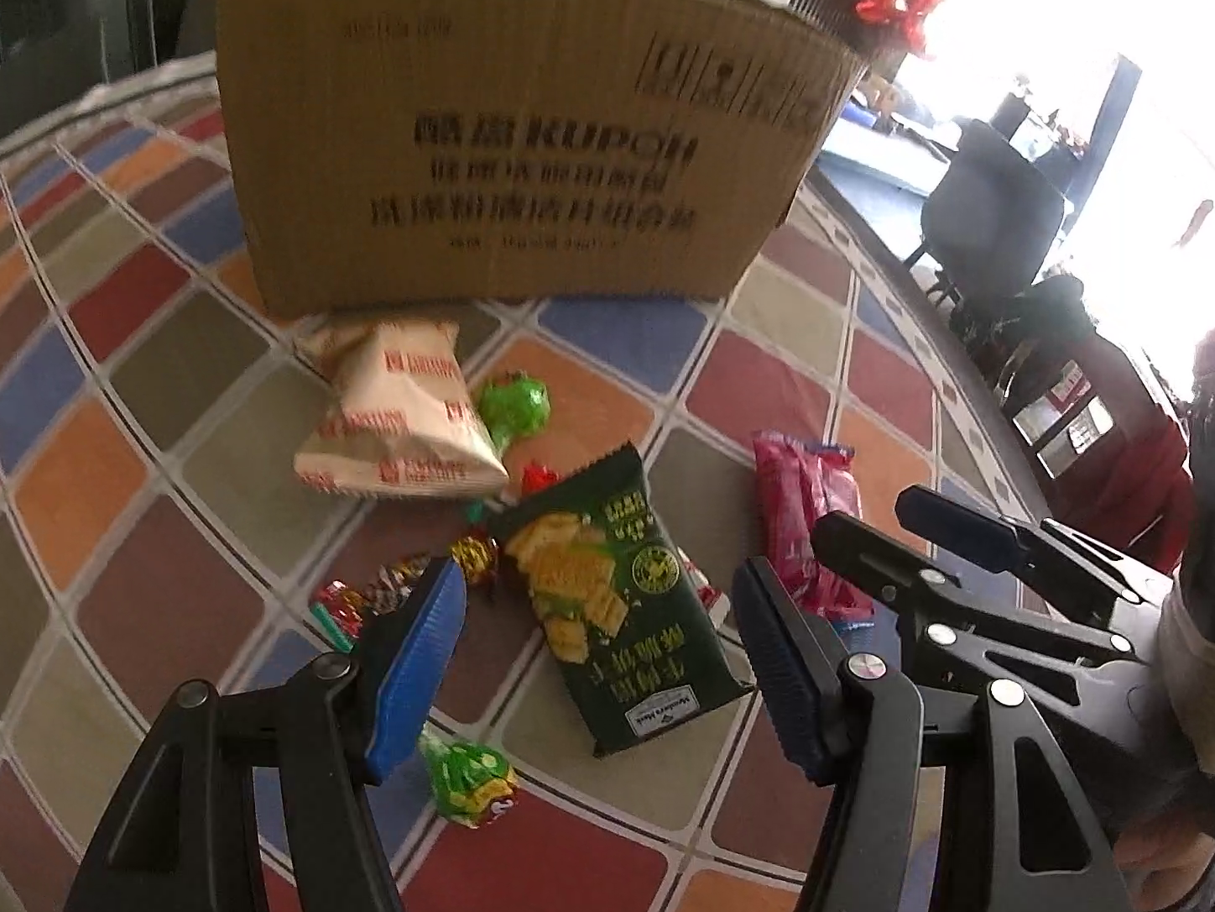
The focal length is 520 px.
Please report the distance between the lens and the cardboard box located at <452, 114>. Report lengths in cm.
Answer: 13.7 centimetres
the depth at the dark green bag located at <629, 633> (cm)?
Answer: 14.0 centimetres
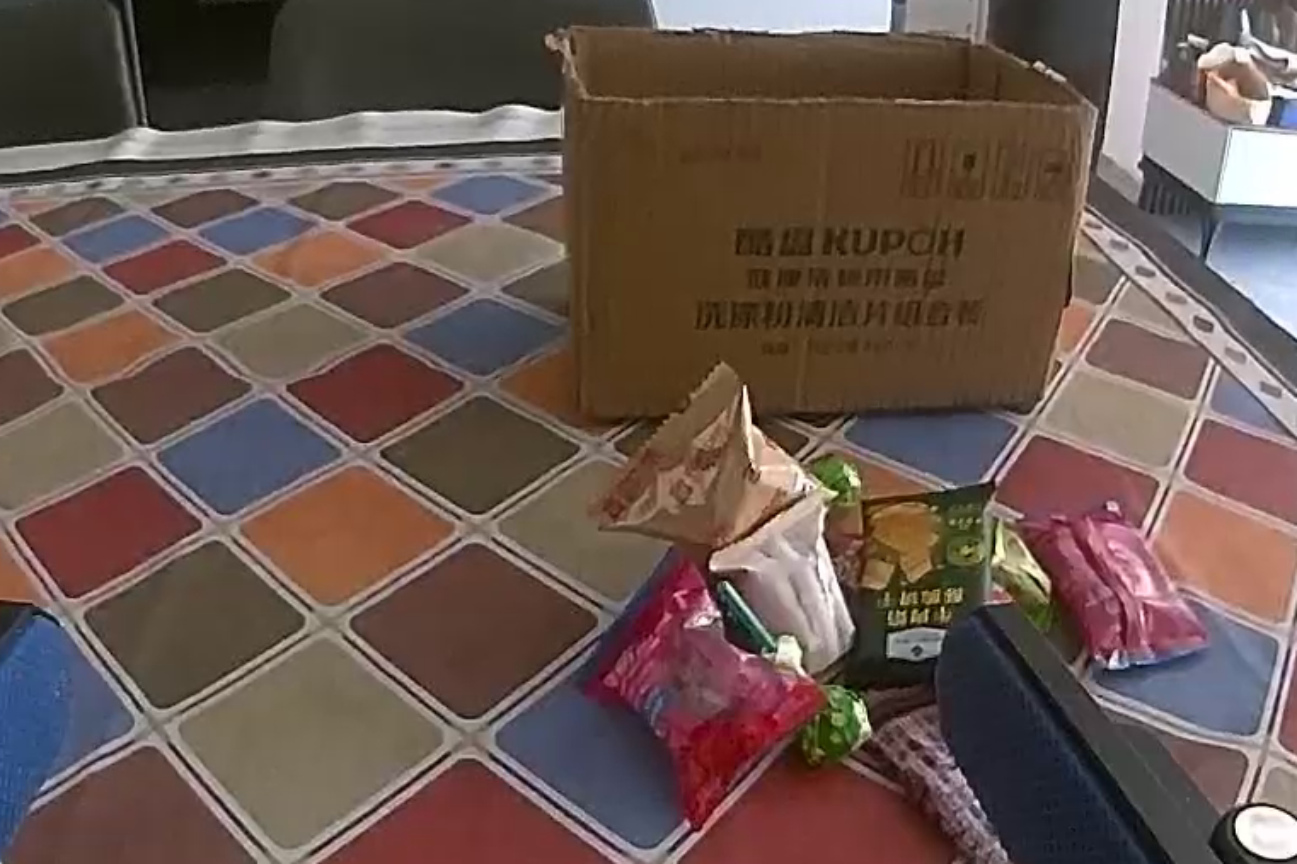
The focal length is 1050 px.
Please report the distance between the lens and the red snack packet located at <720, 704>. Report lengths in cm.
Answer: 28.6 centimetres
the depth at the pale snack packet located at <709, 481> (cm)?
Answer: 32.4 centimetres
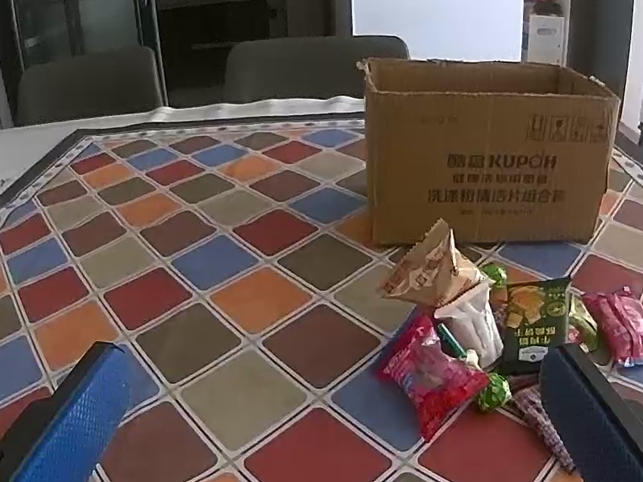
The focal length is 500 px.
Please report the distance between the lens and the red snack packet located at <437, 383>. Report lengths in cm.
Answer: 28.3 centimetres
the depth at the cardboard box located at <499, 150> (cm)?
Answer: 41.3 centimetres
